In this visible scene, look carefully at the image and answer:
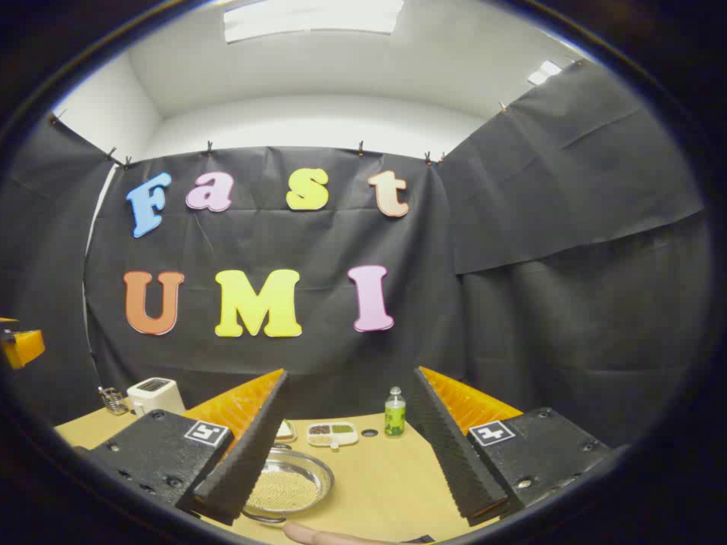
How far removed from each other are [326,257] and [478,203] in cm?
73.1

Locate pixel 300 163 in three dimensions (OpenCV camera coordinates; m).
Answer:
(-0.309, -0.623, 1.089)

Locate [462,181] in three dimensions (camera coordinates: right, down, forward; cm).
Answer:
(49.3, -51.1, 106.2)

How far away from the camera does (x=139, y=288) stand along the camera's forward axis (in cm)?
72.0

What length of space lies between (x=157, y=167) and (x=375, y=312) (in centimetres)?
139.1

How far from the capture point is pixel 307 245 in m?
1.035

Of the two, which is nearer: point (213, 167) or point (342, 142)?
point (213, 167)

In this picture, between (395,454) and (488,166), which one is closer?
(395,454)

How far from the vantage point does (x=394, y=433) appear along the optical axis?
583 mm

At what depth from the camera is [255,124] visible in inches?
50.57

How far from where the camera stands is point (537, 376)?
2.049 feet

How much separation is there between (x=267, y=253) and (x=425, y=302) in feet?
2.394

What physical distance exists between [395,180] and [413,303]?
28.06 inches

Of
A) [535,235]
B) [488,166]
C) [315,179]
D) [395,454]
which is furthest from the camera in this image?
[315,179]

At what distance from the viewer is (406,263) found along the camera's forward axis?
3.580 feet

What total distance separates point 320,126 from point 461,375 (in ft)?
5.866

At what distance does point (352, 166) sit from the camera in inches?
46.49

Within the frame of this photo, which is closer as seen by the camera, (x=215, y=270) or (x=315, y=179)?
(x=215, y=270)

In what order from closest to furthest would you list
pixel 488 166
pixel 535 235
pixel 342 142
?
pixel 535 235 → pixel 488 166 → pixel 342 142

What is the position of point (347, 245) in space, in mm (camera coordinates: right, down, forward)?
(-70, -134, 1063)

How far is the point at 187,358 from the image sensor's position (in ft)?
2.506

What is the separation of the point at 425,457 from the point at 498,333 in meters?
0.589

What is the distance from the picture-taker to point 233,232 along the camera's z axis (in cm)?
93.7
